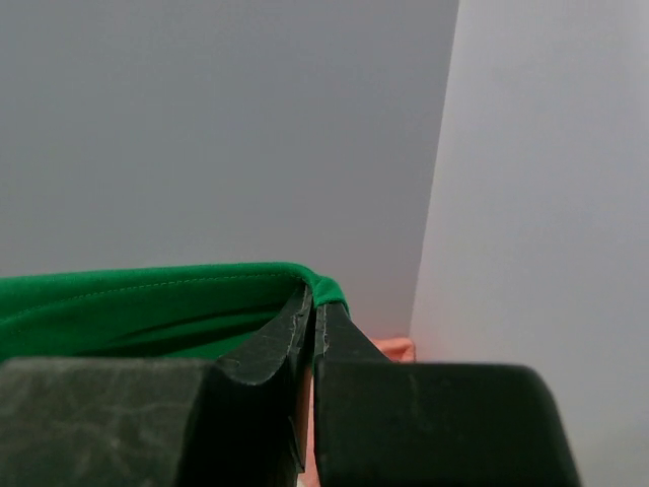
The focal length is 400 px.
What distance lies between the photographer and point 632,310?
321mm

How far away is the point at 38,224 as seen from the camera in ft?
2.245

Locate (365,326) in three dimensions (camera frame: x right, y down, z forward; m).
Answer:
(0.073, 0.188, 0.880)

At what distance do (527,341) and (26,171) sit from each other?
780 millimetres

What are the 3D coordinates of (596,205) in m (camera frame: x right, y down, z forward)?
(0.237, -0.032, 0.354)

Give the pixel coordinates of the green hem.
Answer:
[204,289]

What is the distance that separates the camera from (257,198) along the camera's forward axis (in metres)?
0.708

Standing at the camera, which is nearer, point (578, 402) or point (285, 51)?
point (578, 402)

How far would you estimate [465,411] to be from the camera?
30 mm

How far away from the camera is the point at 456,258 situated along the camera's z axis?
0.644 m

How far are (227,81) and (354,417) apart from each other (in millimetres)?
654

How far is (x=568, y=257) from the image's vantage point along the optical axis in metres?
0.389

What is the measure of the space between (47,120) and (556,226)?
0.723m

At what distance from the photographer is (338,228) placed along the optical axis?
75.6 cm

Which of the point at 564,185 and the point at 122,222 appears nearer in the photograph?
the point at 564,185

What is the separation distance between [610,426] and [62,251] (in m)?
0.829

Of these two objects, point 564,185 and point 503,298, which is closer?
point 564,185

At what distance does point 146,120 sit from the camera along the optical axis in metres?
0.625
